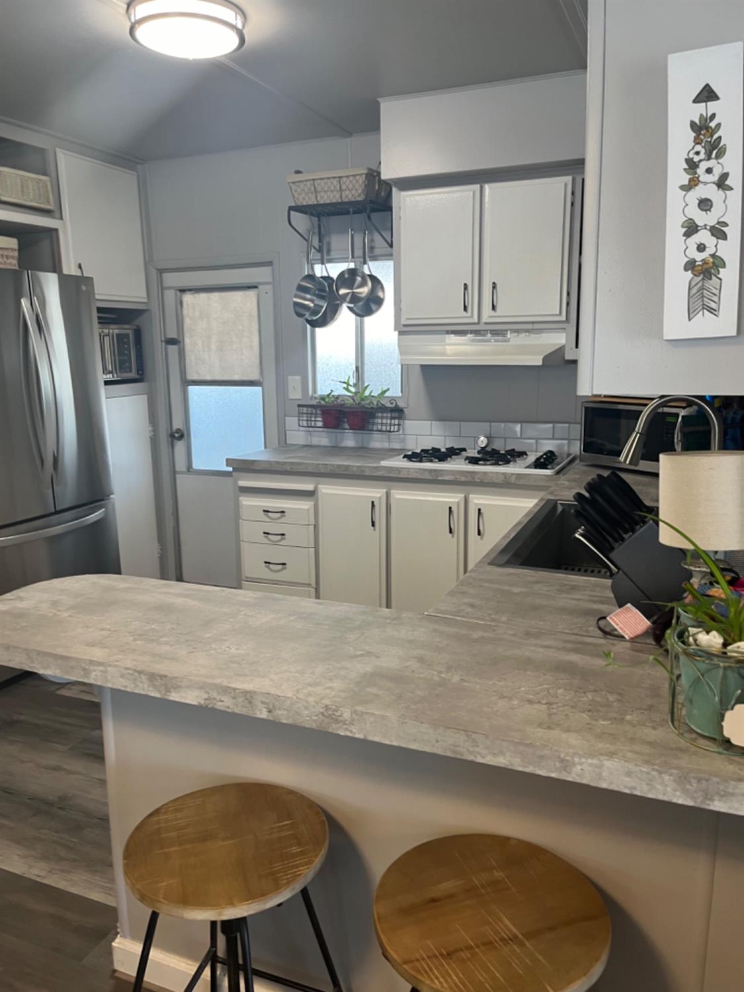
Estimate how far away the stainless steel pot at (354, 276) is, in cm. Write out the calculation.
Endpoints: (349, 230), (370, 292)
Real span ≈ 32.5 cm
Span in pixels = √((370 − 349)² + (292 − 230)²) = 65 px
Focal length ≈ 740 px
Depth = focal length × real span / span in pixels = 740 × 32.5 / 65 = 370.0 cm
